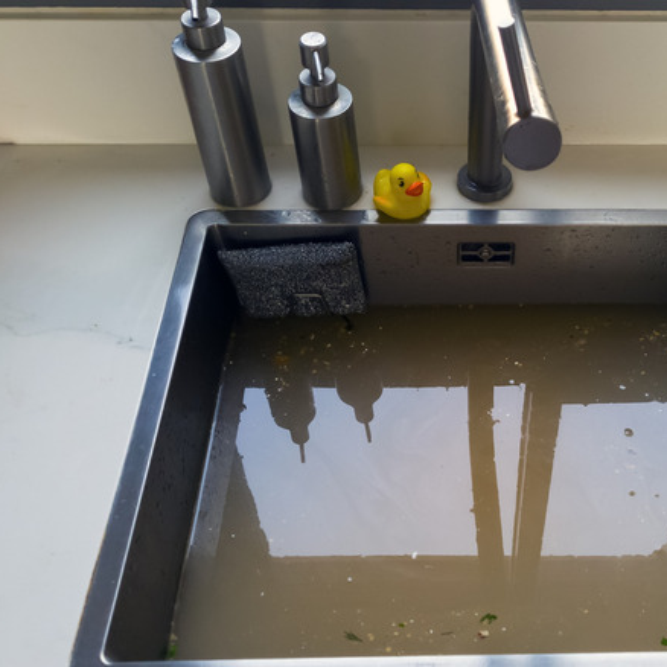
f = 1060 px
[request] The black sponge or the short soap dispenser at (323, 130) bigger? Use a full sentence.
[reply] Of the two objects, the black sponge and the short soap dispenser at (323, 130), the larger is the short soap dispenser.
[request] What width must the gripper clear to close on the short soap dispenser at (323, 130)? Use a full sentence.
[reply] The width across the short soap dispenser at (323, 130) works out to 2.2 inches.
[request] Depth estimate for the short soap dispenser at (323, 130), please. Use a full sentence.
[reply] The short soap dispenser at (323, 130) is at a depth of 36.7 inches.
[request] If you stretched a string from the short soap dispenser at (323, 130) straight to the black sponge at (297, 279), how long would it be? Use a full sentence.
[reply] The estimated distance from the black sponge at (297, 279) to the short soap dispenser at (323, 130) is 5.8 inches.
